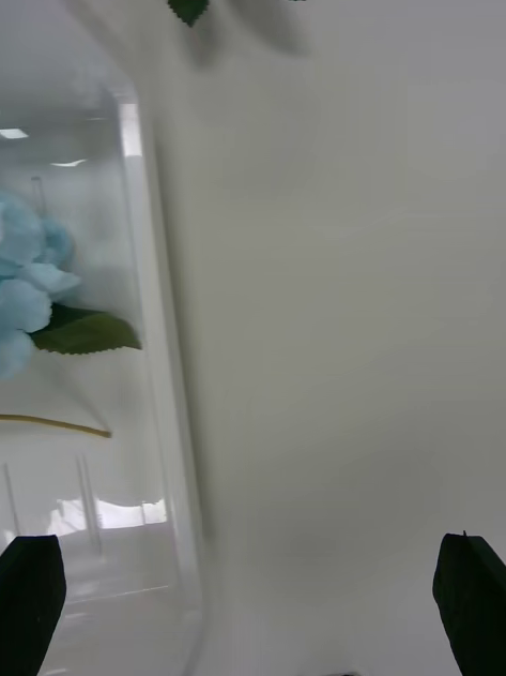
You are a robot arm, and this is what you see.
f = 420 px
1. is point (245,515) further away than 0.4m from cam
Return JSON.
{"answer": false}
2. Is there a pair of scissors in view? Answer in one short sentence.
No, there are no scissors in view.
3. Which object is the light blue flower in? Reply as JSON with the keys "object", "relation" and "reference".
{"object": "light blue flower", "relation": "in", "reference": "white tray"}
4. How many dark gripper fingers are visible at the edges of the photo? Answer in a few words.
Two gripper fingers
